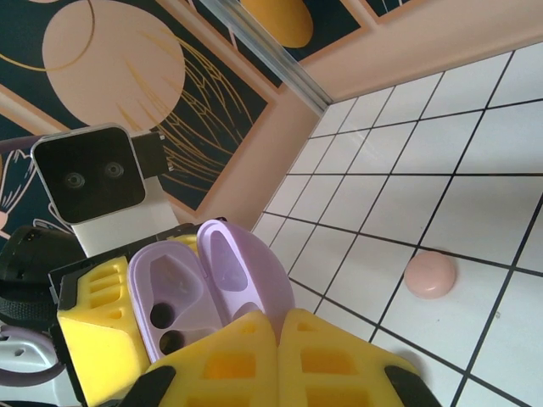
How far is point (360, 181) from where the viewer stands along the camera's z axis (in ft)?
1.751

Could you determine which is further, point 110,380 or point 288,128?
point 288,128

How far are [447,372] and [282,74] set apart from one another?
2.284 feet

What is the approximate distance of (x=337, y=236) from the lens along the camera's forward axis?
19.69 inches

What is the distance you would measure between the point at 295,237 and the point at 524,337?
36.5 centimetres

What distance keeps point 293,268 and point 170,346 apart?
448 mm

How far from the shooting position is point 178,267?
0.104m

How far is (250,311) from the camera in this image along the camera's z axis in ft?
0.301

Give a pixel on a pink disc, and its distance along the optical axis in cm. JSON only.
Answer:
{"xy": [431, 275], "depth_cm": 32.8}

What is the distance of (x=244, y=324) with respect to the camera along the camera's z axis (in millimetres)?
81

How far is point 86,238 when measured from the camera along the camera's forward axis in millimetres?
174

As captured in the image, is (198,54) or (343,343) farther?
(198,54)

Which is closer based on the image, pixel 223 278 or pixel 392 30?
pixel 223 278

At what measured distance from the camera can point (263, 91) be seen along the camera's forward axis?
2.595 ft

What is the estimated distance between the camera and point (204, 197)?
2.458 ft

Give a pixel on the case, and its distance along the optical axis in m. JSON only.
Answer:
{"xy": [178, 292], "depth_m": 0.103}

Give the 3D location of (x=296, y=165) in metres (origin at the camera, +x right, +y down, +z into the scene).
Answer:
(0.056, -0.092, 0.747)

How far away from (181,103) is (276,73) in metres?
0.242

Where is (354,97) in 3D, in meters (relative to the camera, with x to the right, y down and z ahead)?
(0.180, -0.239, 0.727)
